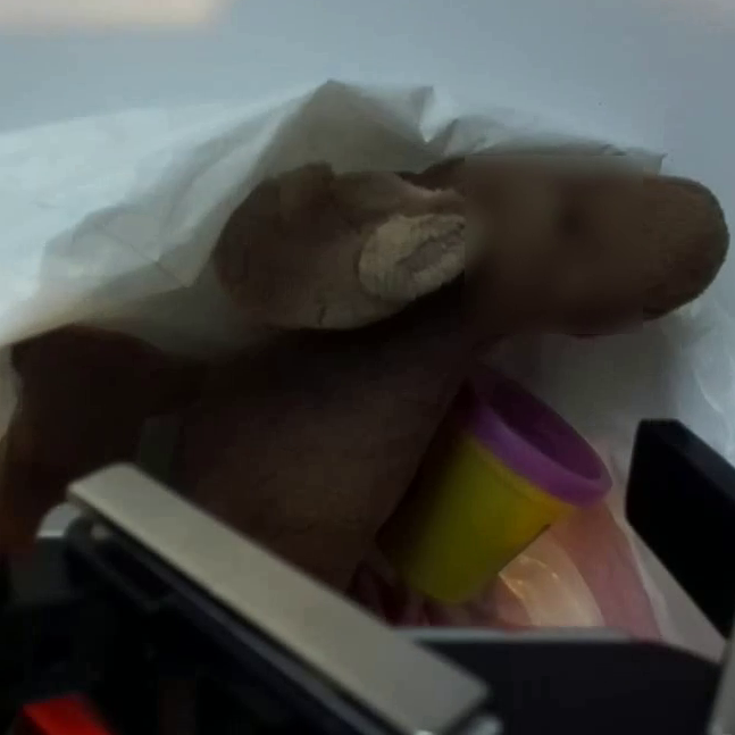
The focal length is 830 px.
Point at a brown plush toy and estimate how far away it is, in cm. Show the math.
Location: (414, 265)
Opposite edges: (257, 187), (427, 442)
Size in the image = sqrt((427 - 257)^2 + (442 - 187)^2) = 306 px
Real size: about 6.4 cm
Depth = focal length * real size / size in the image = 830 * 6.4 / 306 = 17.4 cm
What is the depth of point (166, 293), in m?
0.168
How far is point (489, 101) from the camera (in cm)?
23.0
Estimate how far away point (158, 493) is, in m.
0.116
